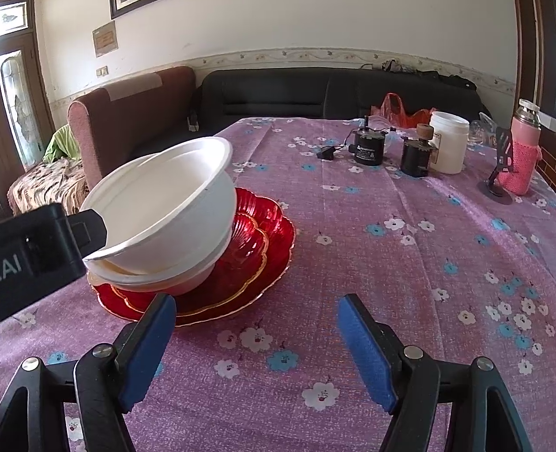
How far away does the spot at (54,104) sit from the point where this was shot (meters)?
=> 2.094
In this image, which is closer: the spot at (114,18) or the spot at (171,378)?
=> spot at (171,378)
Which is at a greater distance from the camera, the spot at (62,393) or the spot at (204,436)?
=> spot at (204,436)
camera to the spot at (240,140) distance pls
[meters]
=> 0.597
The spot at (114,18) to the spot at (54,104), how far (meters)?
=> 1.396
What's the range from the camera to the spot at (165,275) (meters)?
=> 0.170
